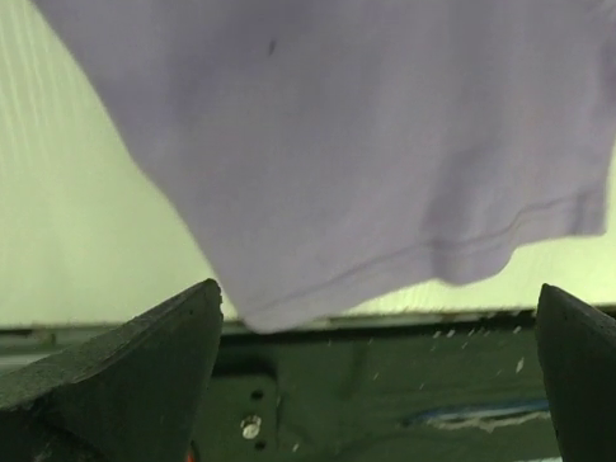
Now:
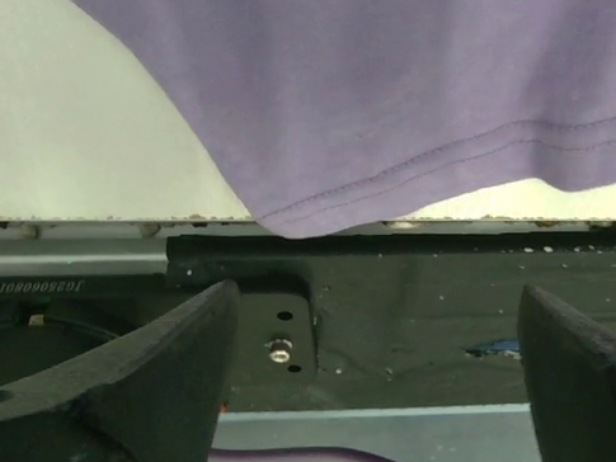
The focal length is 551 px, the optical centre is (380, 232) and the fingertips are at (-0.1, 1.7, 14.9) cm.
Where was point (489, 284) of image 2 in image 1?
[411, 363]
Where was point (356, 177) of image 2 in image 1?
[315, 283]
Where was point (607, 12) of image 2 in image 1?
[465, 177]
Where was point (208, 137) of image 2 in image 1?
[212, 251]
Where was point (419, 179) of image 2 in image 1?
[358, 283]
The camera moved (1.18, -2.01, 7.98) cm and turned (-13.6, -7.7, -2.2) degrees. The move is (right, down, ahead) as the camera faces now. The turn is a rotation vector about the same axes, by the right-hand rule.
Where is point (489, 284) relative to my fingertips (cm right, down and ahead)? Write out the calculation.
In image 1: (411, 363)
Lens distortion: small
With the camera's turn undone = (411, 363) rotated by (13.6, 7.7, 2.2) degrees = (482, 233)
Parallax in y = 233 − 284 = -51 px
Pixels from centre = 233 − 232 = 1 px
Depth = (focal length × move down − pixels from centre × move ahead) / parallax = (551 × (-2.01) − 1 × 7.98) / (-51) = (-1107.51 − 7.98) / (-51) = -1115.49 / (-51) = 21.9 cm
Right of the camera = (x − centre x) × depth / focal length = (489 − 380) × 21.9 / 551 = 4.3 cm
Down from the camera = (y − centre y) × depth / focal length = (284 − 232) × 21.9 / 551 = 2.1 cm
From the fingertips = (right, down, depth) − fingertips = (4.3, 2.1, 21.9) − (-0.1, 1.7, 14.9) = (4.4, 0.4, 7.0) cm
Is that point where the fingertips would close? no
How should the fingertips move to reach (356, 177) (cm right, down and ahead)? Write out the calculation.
In image 1: (315, 283)
Lens distortion: small
With the camera's turn undone = (315, 283) rotated by (13.6, 7.7, 2.2) degrees = (390, 150)
Parallax in x = 390 − 356 = 34 px
Pixels from centre = 390 − 380 = 10 px
Depth = (focal length × move right − pixels from centre × move ahead) / parallax = (551 × 1.18 − 10 × 7.98) / 34 = (650.18 − 79.8) / 34 = 570.38 / 34 = 16.8 cm
Right of the camera = (x − centre x) × depth / focal length = (356 − 380) × 16.8 / 551 = -0.7 cm
Down from the camera = (y − centre y) × depth / focal length = (177 − 232) × 16.8 / 551 = -1.7 cm
From the fingertips = (right, down, depth) − fingertips = (-0.7, -1.7, 16.8) − (-0.1, 1.7, 14.9) = (-0.6, -3.4, 1.9) cm
Is that point where the fingertips would close? no
